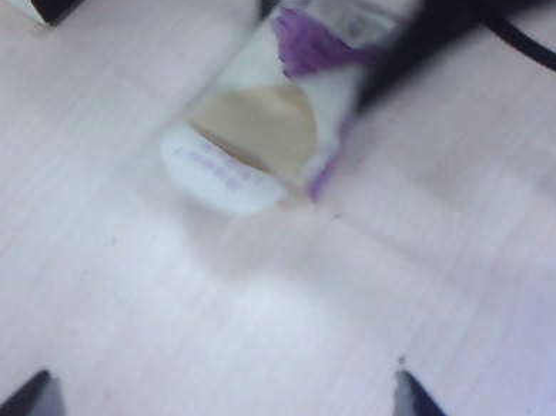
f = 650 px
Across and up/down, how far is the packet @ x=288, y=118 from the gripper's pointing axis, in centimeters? right 0.9 cm / down 2.9 cm
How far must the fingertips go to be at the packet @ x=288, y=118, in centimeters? 14.6 cm
